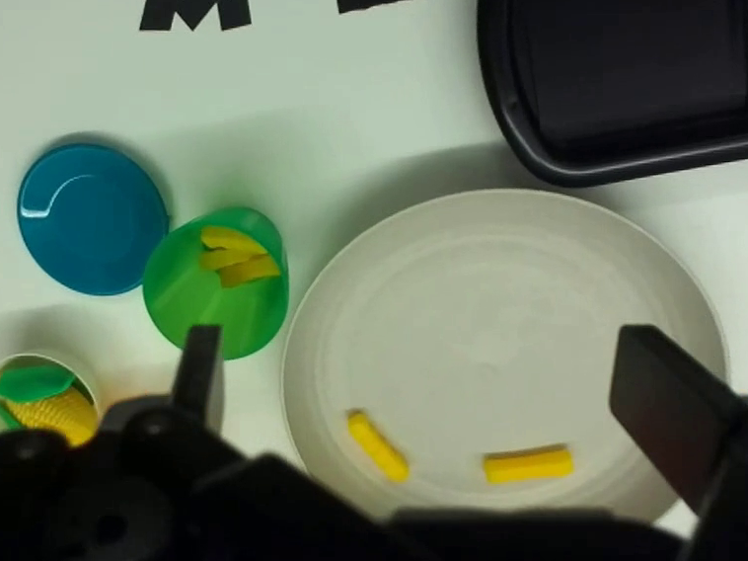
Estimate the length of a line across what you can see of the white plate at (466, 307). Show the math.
Real span ≈ 24.6 cm
Opposite edges: (286, 351), (725, 357)
Apparent span = √((725 − 286)² + (357 − 351)²) = 439 px
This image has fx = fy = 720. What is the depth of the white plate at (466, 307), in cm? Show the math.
Depth = focal length × real span / apparent span = 720 × 24.6 / 439 = 40.3 cm
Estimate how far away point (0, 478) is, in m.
0.101
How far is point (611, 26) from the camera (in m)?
0.376
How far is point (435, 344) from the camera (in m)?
0.447
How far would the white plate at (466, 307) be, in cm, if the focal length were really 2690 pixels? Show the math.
Depth = focal length × real span / apparent span = 2690 × 24.6 / 439 = 150.7 cm
